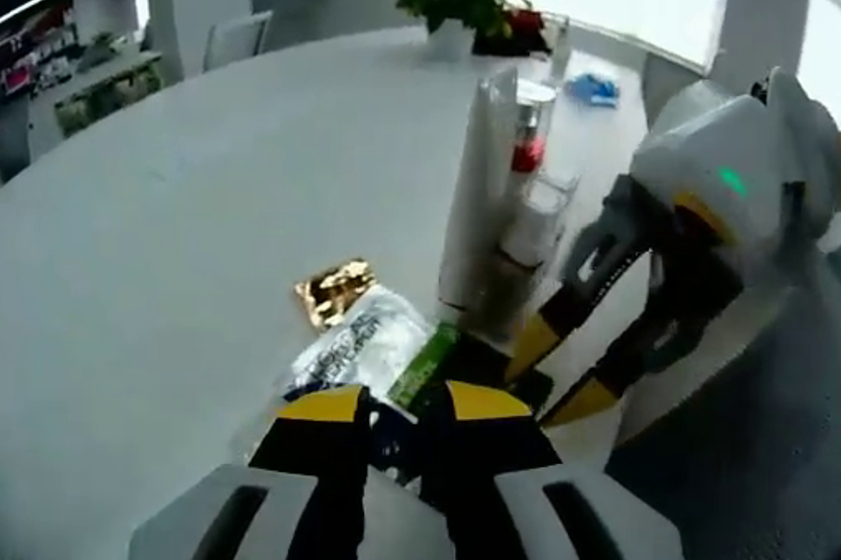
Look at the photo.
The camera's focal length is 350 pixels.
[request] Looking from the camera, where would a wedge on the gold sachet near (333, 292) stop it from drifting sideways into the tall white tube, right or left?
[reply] Right
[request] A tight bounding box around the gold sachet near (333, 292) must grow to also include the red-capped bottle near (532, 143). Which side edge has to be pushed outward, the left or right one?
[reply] Right
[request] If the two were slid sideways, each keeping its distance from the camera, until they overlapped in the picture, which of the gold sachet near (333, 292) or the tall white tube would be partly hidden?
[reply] The gold sachet
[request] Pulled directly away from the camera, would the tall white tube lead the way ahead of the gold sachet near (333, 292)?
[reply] No
